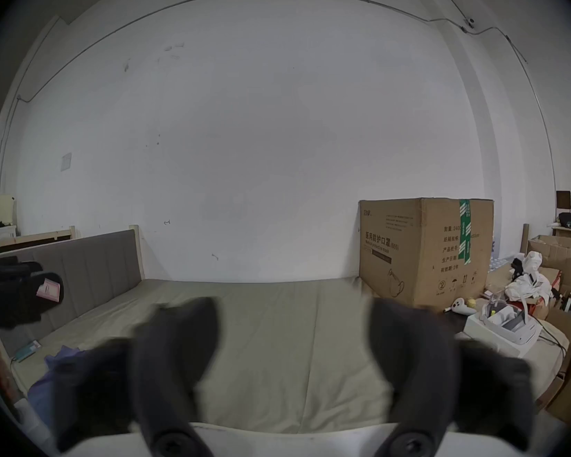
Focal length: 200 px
What's the camera depth reading for the point at (332, 307)? 33.2 inches.
In this picture, how far from the camera is the point at (183, 247)? 46.3 inches.
How far is the point at (439, 190) from the point at (183, 247)? 74.4 inches.
Depth estimate for the point at (439, 190), please. 46.8 inches.
the point at (195, 195) further than 70 inches from cam
True or false? False.
